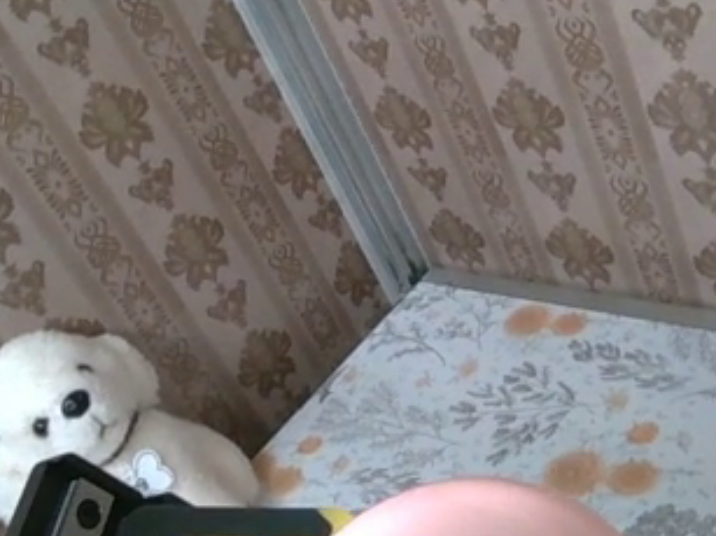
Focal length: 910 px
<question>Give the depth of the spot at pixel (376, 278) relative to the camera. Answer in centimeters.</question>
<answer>About 96.1 centimeters.</answer>
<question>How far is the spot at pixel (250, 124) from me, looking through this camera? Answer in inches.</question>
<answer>About 32.8 inches.</answer>
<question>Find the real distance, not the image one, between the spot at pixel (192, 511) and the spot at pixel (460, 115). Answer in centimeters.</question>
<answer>About 65.8 centimeters.</answer>
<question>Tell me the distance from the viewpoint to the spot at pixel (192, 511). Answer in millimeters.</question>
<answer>About 154 millimeters.</answer>
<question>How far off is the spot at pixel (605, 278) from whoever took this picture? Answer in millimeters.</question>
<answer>About 794 millimeters.</answer>
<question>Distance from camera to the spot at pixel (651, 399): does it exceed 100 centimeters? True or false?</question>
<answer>False.</answer>
